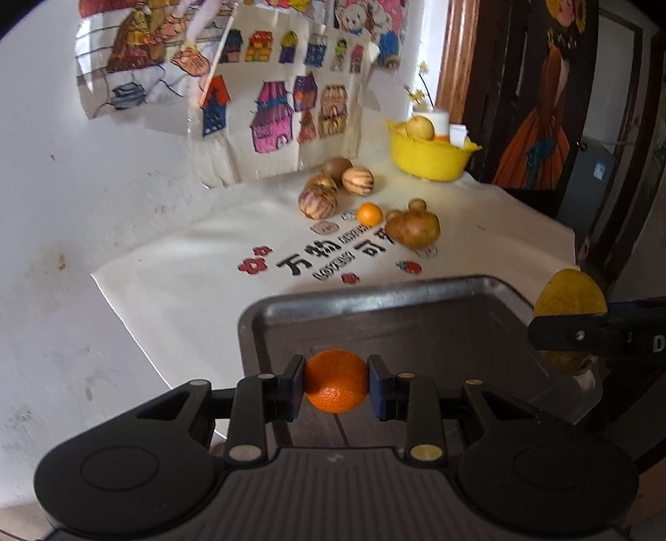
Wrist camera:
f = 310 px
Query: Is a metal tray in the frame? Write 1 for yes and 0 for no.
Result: 1
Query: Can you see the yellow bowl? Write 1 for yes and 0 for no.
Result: 1
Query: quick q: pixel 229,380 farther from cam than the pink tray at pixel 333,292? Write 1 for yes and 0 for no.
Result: not visible
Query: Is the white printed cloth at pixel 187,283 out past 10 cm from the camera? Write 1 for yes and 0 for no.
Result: 1
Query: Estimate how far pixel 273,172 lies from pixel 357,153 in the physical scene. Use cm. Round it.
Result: 25 cm
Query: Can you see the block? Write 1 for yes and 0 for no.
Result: 0
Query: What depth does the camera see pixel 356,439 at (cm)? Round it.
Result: 19 cm
